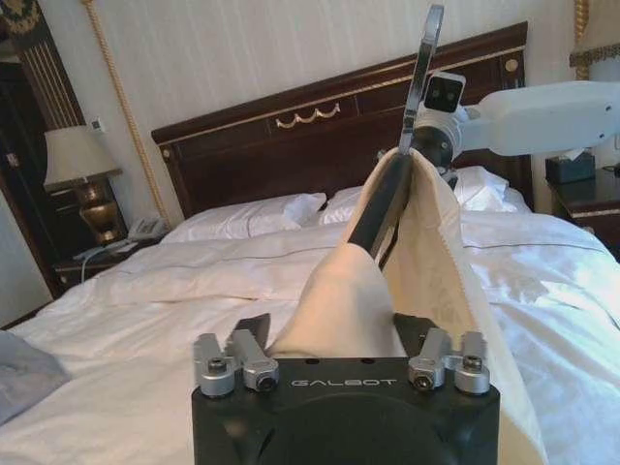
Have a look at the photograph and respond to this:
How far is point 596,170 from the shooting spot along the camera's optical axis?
1.48 m

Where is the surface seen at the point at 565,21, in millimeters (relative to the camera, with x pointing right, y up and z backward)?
(983, 839, -1465)

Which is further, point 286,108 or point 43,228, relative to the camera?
point 43,228

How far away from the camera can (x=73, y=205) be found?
337.9cm

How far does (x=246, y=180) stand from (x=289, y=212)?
522 mm

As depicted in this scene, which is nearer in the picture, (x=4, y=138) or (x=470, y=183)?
(x=470, y=183)

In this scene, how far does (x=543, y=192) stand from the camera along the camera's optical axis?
1.68 metres

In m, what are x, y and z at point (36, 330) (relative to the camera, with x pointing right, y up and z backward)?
(-0.938, -0.316, -1.290)

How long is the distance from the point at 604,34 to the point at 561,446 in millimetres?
1440

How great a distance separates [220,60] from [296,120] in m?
0.54

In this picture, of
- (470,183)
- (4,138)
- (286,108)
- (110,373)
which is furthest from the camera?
(4,138)

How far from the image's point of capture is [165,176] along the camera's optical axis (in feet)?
7.95

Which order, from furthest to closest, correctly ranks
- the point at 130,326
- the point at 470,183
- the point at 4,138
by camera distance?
the point at 4,138 → the point at 470,183 → the point at 130,326

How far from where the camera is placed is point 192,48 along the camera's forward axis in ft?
6.75

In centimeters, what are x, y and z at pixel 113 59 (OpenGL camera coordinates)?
(-117.8, 106.6, -225.6)

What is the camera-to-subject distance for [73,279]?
7.308 feet

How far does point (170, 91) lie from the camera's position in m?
2.20

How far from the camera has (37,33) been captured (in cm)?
236.7

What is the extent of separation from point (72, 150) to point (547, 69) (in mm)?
2459

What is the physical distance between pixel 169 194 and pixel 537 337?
2.28m

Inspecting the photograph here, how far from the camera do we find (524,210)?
141.9cm

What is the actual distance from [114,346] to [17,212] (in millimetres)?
2869
